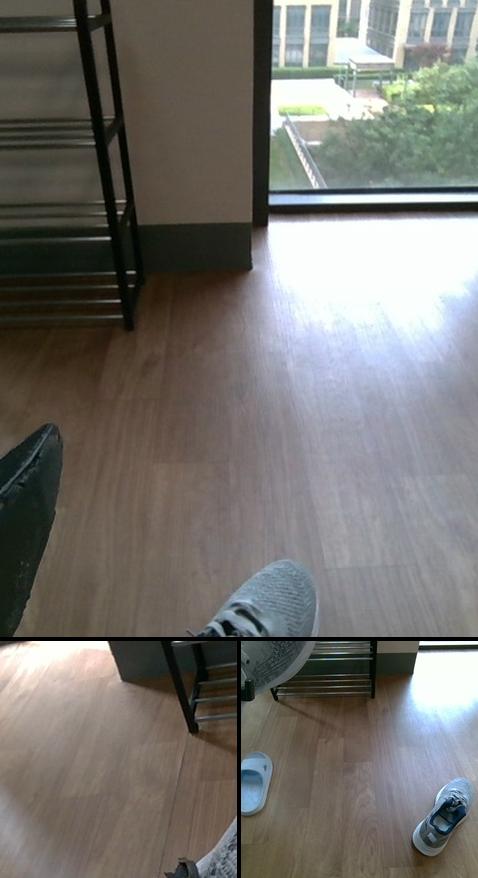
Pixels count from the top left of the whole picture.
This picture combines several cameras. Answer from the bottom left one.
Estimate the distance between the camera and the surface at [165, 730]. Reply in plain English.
I'd estimate 92.7 cm.
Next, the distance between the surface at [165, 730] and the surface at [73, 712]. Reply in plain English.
Straight line: 26.7 cm.
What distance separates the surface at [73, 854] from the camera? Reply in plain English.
Depth: 76.6 cm.
